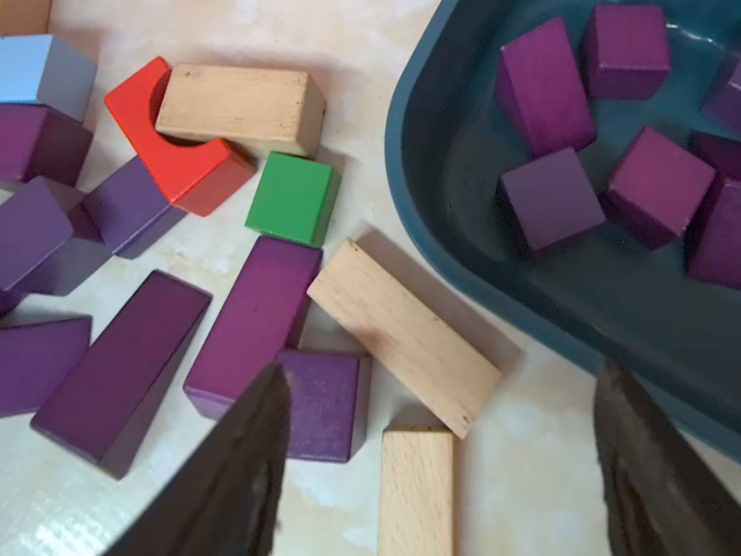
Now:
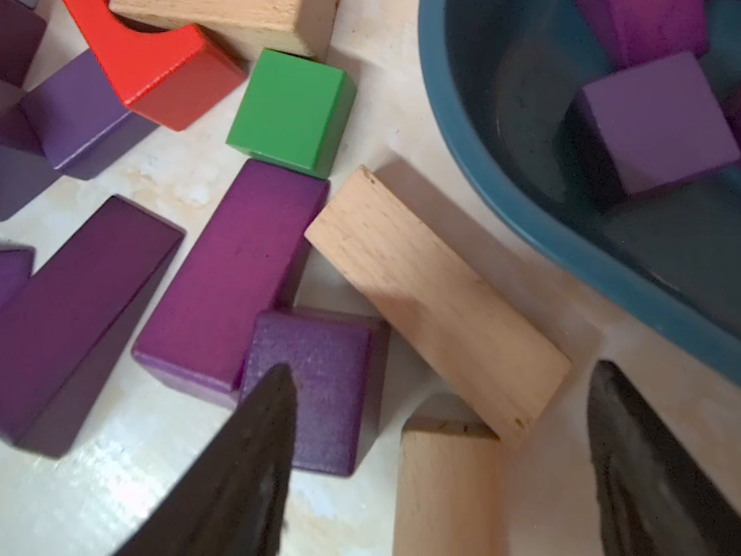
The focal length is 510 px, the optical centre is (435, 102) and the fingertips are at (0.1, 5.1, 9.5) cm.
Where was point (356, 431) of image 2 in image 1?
[351, 432]
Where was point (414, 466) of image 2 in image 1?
[392, 456]
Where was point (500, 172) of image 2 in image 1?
[437, 245]
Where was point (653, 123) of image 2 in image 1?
[548, 199]
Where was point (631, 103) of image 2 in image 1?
[533, 186]
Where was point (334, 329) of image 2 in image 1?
[332, 359]
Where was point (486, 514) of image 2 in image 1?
[446, 491]
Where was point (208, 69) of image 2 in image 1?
[228, 169]
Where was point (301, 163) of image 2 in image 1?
[301, 238]
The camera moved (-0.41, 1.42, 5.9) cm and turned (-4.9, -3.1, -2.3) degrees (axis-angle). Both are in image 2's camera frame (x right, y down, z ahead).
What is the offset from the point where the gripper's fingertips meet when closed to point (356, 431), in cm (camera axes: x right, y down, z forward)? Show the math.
In image 1: (351, 432)
Lens distortion: small, but non-square pixels can throw off triangulation
Depth by eye: about 11.5 cm
Right of the camera: about -1.8 cm
Down from the camera: about 6.9 cm
Offset = (right, down, depth) - fingertips = (-1.8, 6.9, 11.5) - (0.1, 5.1, 9.5) = (-1.9, 1.8, 2.0) cm
Between the fingers? no
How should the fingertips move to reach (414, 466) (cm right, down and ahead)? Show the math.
In image 1: (392, 456)
Lens distortion: small
Without the rotation = (392, 456) rotated by (4.9, 3.1, 2.3) degrees = (409, 392)
Disparity in y = 392 - 466 = -74 px
Pixels from centre = 392 - 102 = 290 px
Depth = (focal length * move down - pixels from centre * move ahead) / disparity = (510 * 1.42 - 290 * 5.9) / (-74) = (724.2 - 1711) / (-74) = -986.8 / (-74) = 13.3 cm
Right of the camera: about -0.6 cm
Down from the camera: about 8.9 cm
Offset = (right, down, depth) - fingertips = (-0.6, 8.9, 13.3) - (0.1, 5.1, 9.5) = (-0.7, 3.8, 3.8) cm
Between the fingers? no
